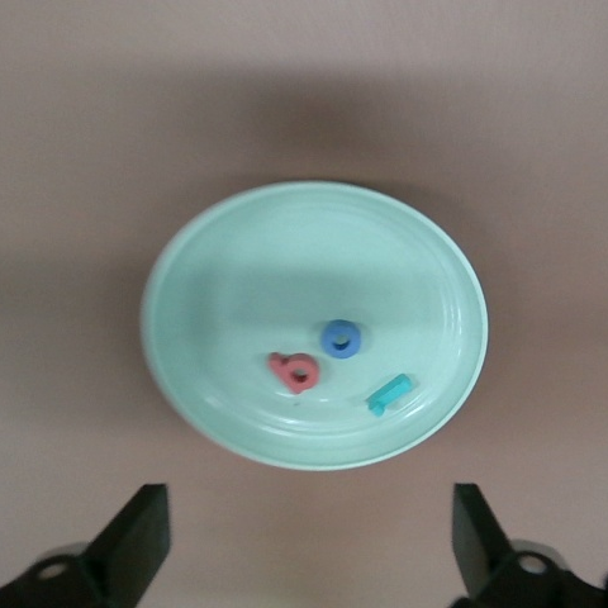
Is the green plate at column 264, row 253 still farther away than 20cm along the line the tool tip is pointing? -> No.
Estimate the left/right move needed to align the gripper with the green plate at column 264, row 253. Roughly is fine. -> Left by 4cm.
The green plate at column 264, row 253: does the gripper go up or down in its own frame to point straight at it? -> Up.
